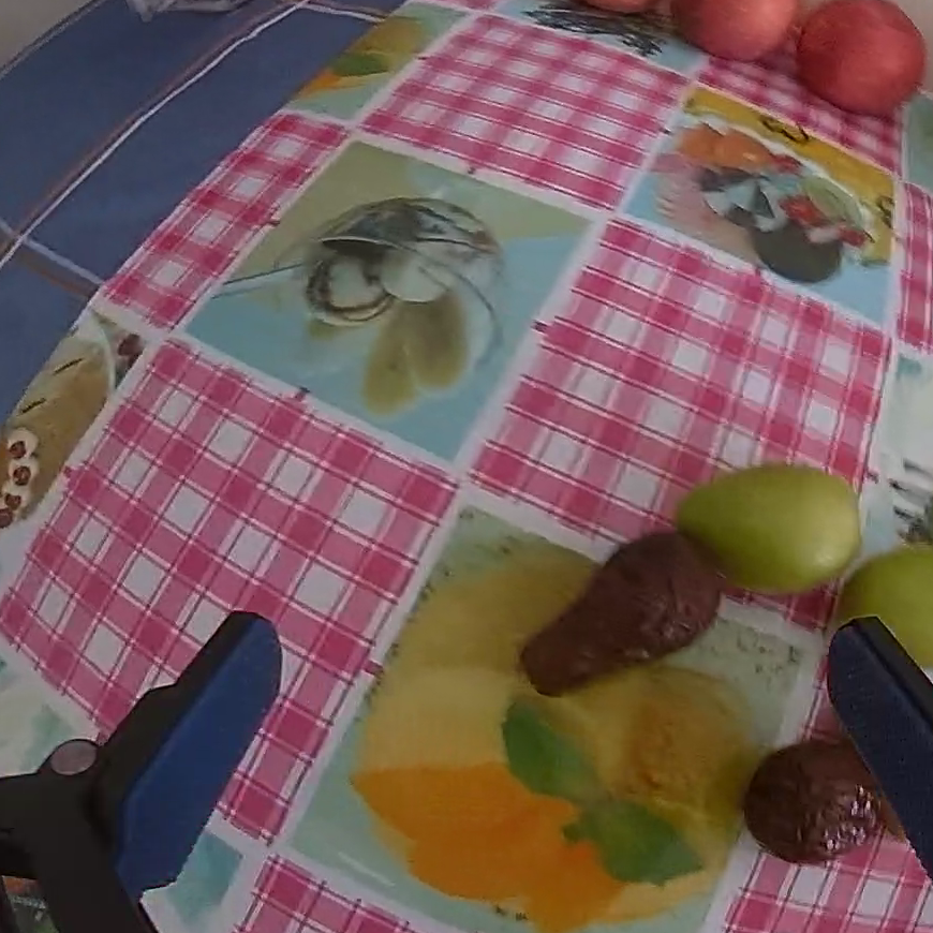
Give me the width of the dark avocado @ column 624, row 613, please. Answer: About 27mm
Give the true size of the dark avocado @ column 624, row 613 along its longest axis. Answer: About 55mm
Determine the distance from the checked tablecloth @ column 560, row 120 to the dark avocado @ column 624, row 613. Answer: About 213mm
Which object has the greater depth, the checked tablecloth @ column 560, row 120 or the dark avocado @ column 624, row 613? Answer: The checked tablecloth
